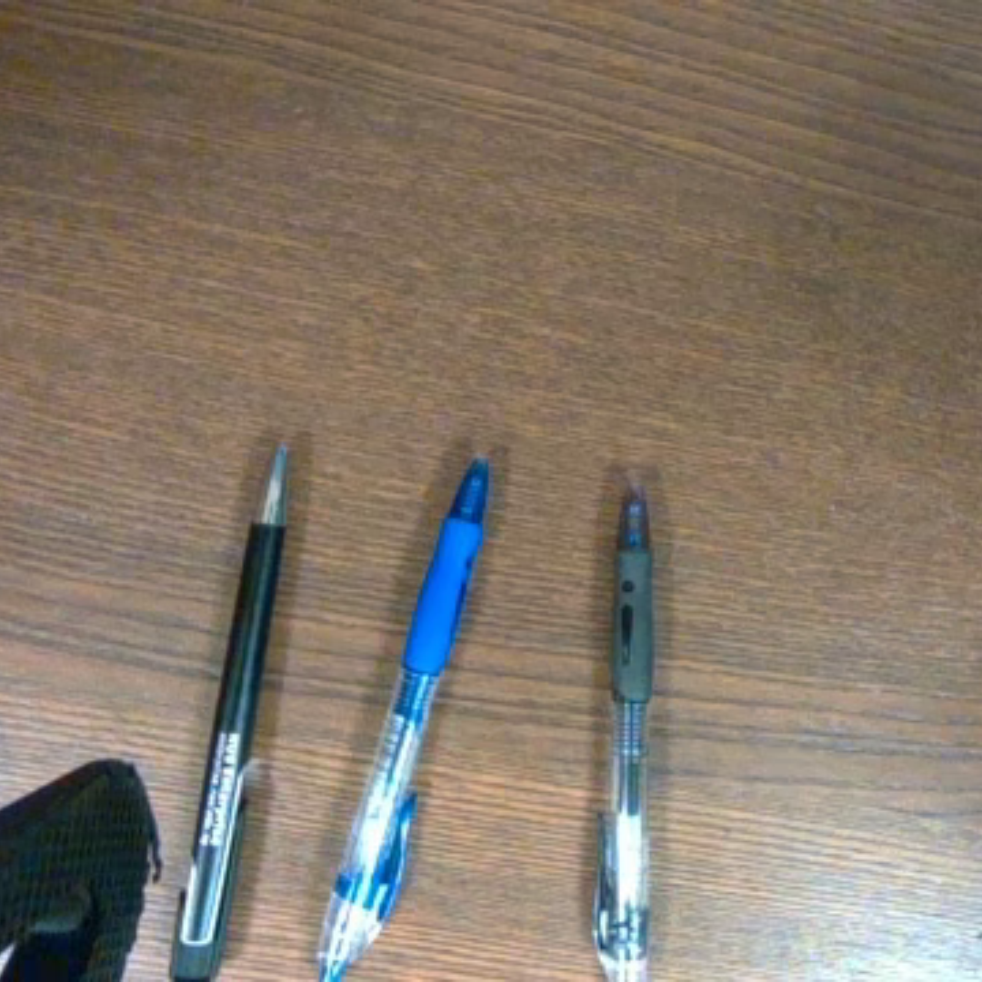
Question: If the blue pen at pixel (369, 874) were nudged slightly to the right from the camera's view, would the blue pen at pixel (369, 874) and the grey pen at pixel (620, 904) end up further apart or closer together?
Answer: Closer together

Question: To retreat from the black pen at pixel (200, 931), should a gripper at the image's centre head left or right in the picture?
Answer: Right

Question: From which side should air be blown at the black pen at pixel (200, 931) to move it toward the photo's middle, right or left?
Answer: Left

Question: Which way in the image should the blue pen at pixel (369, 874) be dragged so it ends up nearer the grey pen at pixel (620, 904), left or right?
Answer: Right

